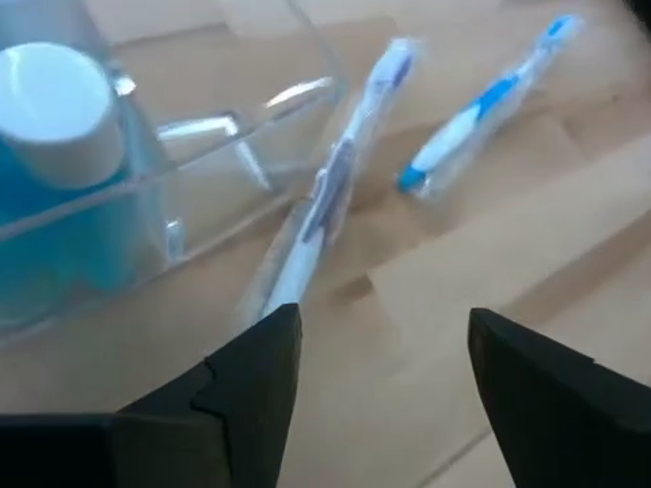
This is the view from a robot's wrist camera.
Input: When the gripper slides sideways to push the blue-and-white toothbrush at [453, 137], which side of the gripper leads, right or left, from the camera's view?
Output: right
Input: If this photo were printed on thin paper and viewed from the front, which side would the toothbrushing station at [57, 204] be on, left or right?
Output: left
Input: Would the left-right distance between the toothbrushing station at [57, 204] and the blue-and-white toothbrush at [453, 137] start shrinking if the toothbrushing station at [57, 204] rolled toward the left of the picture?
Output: no
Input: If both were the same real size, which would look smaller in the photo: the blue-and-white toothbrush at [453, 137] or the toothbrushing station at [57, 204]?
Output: the blue-and-white toothbrush
